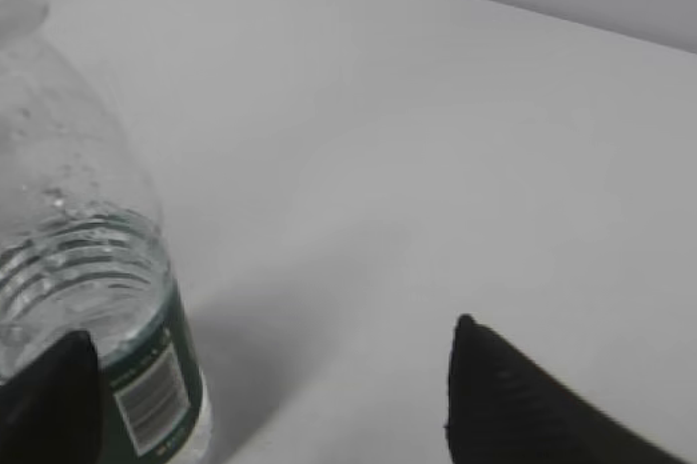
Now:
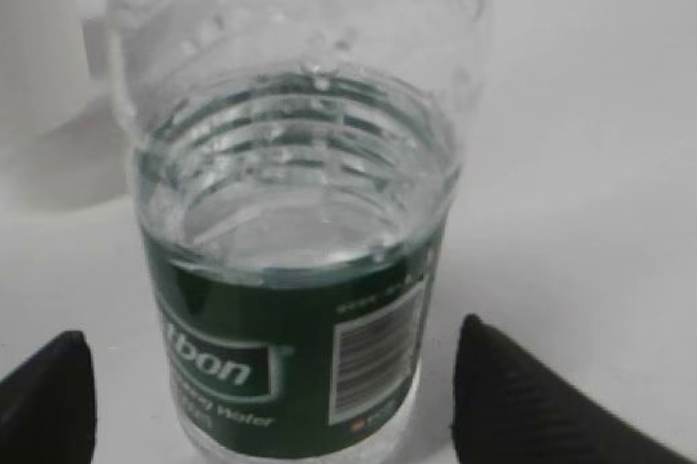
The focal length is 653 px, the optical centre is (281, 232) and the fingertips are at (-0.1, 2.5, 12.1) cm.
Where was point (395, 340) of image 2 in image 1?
[165, 388]
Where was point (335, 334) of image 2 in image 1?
[116, 399]
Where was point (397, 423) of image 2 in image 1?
[201, 435]
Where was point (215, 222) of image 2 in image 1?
[27, 341]
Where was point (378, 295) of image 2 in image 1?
[136, 367]
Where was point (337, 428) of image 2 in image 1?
[146, 457]
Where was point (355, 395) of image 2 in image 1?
[150, 432]
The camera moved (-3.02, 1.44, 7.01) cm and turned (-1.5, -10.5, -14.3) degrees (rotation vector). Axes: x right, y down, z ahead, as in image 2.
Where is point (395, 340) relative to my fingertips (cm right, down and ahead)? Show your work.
Match in image 1: (165, 388)
Lens distortion: small
Without the rotation = (165, 388) rotated by (1.5, 10.5, 14.3) degrees = (253, 349)
Shift in x = 253 − 395 = -142 px
Pixels from centre = 253 − 281 = -28 px
Depth = (focal length × move right − pixels from centre × move ahead) / shift = (653 × (-3.02) − (-28) × 7.01) / (-142) = (-1972.06 − (-196.28)) / (-142) = -1775.78 / (-142) = 12.5 cm
Right of the camera = (x − centre x) × depth / focal length = (395 − 281) × 12.5 / 653 = 2.2 cm
Down from the camera = (y − centre y) × depth / focal length = (340 − 232) × 12.5 / 653 = 2.1 cm
From the fingertips = (right, down, depth) − fingertips = (2.2, 2.1, 12.5) − (-0.1, 2.5, 12.1) = (2.3, -0.4, 0.4) cm
Between the fingers? maybe
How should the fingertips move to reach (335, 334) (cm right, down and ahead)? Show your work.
Match in image 1: (116, 399)
Lens distortion: small
Without the rotation = (116, 399) rotated by (1.5, 10.5, 14.3) degrees = (206, 346)
Shift in x = 206 − 335 = -129 px
Pixels from centre = 206 − 281 = -75 px
Depth = (focal length × move right − pixels from centre × move ahead) / shift = (653 × (-3.02) − (-75) × 7.01) / (-129) = (-1972.06 − (-525.75)) / (-129) = -1446.31 / (-129) = 11.2 cm
Right of the camera = (x − centre x) × depth / focal length = (335 − 281) × 11.2 / 653 = 0.9 cm
Down from the camera = (y − centre y) × depth / focal length = (334 − 232) × 11.2 / 653 = 1.7 cm
From the fingertips = (right, down, depth) − fingertips = (0.9, 1.7, 11.2) − (-0.1, 2.5, 12.1) = (1.0, -0.8, -0.9) cm
Between the fingers? maybe
